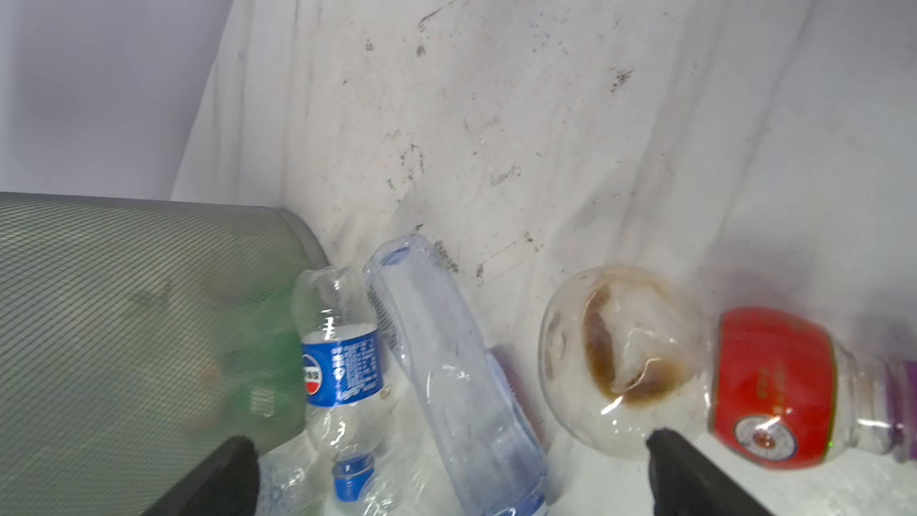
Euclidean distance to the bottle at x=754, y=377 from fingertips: 123 mm
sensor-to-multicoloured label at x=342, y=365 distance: 288 mm
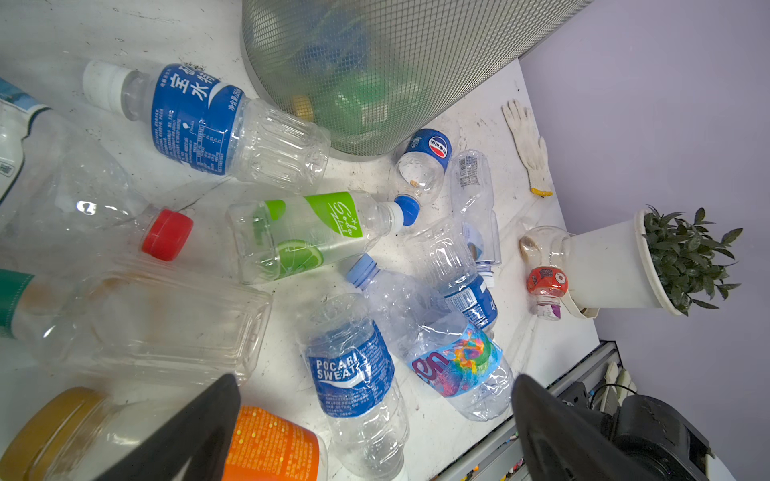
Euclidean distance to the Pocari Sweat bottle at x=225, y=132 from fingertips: 188 mm
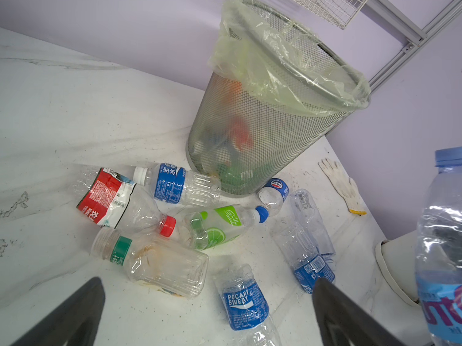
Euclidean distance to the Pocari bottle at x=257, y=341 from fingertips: 264 mm
